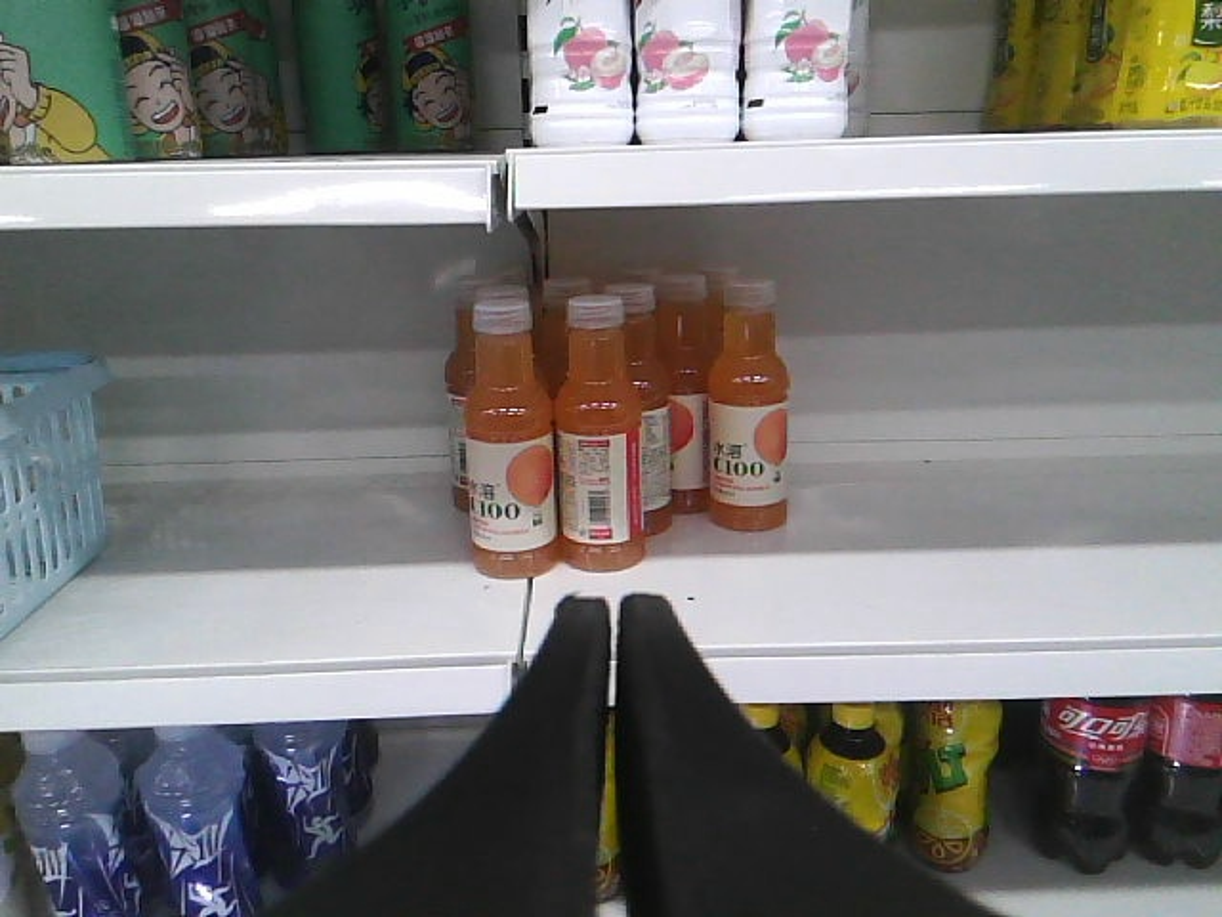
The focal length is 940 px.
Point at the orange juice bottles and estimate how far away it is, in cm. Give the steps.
Location: (611, 432)
Edge pixels: (594, 294), (602, 571)
Size in the image = sqrt((602 - 594)**2 + (571 - 294)**2) = 277 px
True size ~ 19.8 cm
Depth = focal length * true size / size in the image = 940 * 19.8 / 277 = 67.2 cm
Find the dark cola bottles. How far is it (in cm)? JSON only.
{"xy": [1098, 763], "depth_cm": 75.1}
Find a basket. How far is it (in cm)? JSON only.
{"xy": [42, 478], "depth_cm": 63.9}
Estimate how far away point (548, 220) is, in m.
0.844
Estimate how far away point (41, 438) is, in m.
0.632
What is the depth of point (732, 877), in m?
0.062
